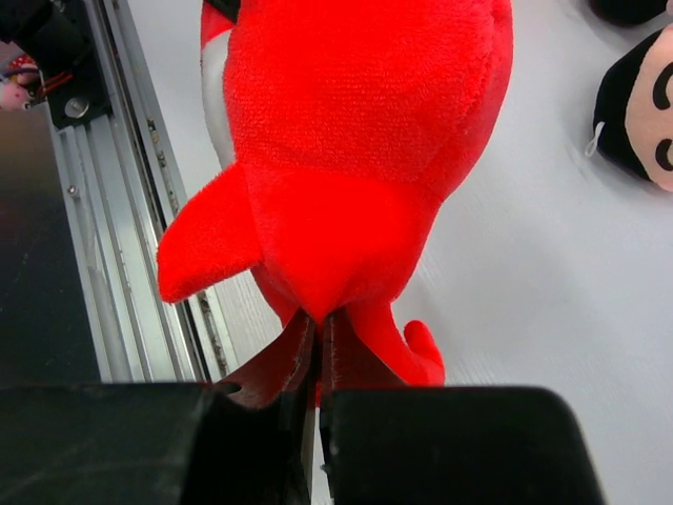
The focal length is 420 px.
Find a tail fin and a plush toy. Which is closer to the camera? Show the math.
Tail fin: pixel (208, 244), depth ~ 12.9 cm
Plush toy: pixel (632, 115), depth ~ 32.4 cm
Compare the depths: 12.9 < 32.4
Closer: tail fin
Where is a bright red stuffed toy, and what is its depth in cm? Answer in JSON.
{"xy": [363, 104], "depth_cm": 11.7}
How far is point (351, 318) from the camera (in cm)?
13.7
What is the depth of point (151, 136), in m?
0.470
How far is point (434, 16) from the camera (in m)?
0.112
